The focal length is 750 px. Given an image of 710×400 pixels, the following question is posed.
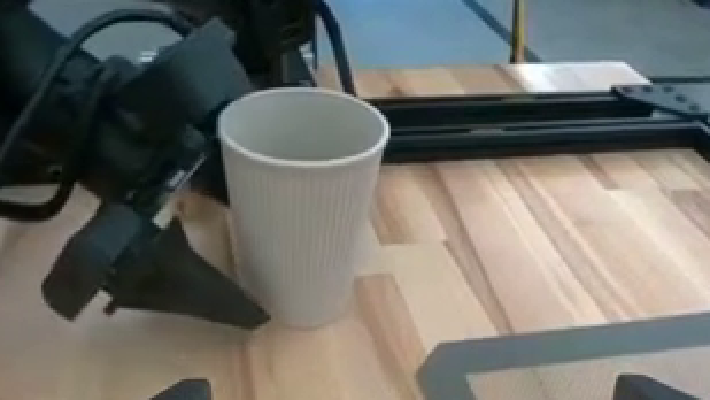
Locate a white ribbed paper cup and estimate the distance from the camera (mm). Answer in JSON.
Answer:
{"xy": [304, 203], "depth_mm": 357}

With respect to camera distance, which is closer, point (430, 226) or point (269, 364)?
point (269, 364)

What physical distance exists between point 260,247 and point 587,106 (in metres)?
0.37

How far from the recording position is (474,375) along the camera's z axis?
38.0cm

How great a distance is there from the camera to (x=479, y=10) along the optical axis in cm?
373.7

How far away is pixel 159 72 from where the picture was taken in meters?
0.34

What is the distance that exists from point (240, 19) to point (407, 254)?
0.580 ft

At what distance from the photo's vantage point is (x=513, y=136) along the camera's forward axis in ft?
1.92

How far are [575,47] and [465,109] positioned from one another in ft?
9.80

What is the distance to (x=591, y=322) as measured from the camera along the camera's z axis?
422 mm

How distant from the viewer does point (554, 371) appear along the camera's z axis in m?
0.39

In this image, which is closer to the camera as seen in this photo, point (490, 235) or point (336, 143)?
point (336, 143)

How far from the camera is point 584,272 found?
46.6cm

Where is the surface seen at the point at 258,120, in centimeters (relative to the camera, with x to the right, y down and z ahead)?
(-5.1, -4.1, 39.8)

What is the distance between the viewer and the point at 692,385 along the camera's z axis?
0.39m

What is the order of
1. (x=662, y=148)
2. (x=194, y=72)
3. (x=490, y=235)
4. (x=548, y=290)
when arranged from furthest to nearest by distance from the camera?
(x=662, y=148) > (x=490, y=235) > (x=548, y=290) > (x=194, y=72)

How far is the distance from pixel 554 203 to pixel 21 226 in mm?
357

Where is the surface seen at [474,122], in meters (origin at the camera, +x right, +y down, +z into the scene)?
(0.096, -0.061, 0.611)
